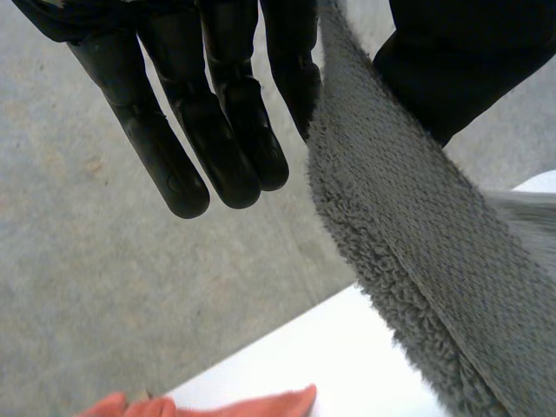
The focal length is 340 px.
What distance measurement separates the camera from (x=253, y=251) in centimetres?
64.2

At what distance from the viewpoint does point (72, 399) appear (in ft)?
1.855

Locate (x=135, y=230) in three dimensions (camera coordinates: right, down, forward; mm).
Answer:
(-248, 33, 586)

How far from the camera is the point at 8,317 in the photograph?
1.769ft

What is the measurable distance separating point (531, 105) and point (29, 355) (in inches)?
45.45

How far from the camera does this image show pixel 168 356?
0.605m

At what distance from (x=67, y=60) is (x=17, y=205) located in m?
0.249

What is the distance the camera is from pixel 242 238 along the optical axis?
0.636 m

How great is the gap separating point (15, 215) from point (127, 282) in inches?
7.97

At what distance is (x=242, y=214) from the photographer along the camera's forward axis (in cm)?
63.6

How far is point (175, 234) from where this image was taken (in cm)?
60.4

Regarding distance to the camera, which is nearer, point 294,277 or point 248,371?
point 248,371

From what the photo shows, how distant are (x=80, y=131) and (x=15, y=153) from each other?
0.333 ft

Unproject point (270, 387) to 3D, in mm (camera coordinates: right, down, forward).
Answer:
(-12, 248, 477)

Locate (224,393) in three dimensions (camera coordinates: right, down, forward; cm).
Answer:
(-8.3, 27.7, 51.7)

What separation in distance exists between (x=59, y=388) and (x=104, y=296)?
16.5 cm

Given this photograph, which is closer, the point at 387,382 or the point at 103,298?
the point at 387,382

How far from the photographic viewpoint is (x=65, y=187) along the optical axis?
55.6 cm

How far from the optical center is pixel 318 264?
67.7cm

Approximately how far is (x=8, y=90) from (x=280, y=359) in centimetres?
60.4
